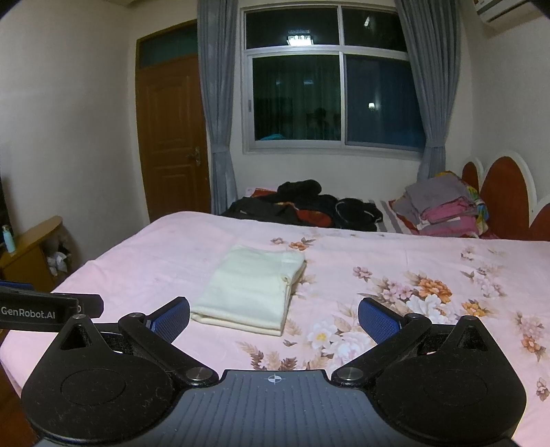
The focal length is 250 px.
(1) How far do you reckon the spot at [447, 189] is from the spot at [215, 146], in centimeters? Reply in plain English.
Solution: The real-world distance between the spot at [447, 189] and the spot at [215, 146] is approximately 188.5 cm.
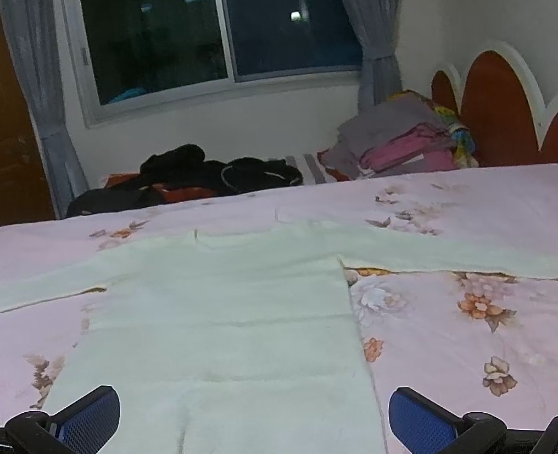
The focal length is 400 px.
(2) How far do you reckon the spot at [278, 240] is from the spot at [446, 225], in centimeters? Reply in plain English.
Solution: The real-world distance between the spot at [278, 240] and the spot at [446, 225] is approximately 30.9 cm.
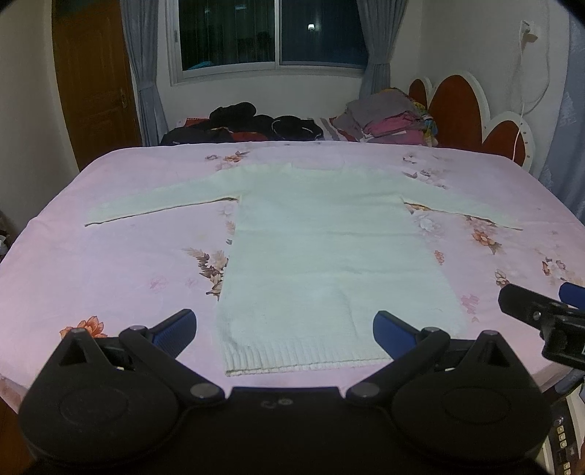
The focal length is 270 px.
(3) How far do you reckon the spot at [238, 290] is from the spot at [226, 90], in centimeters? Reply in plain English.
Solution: The real-world distance between the spot at [238, 290] and the spot at [226, 90] is approximately 205.7 cm.
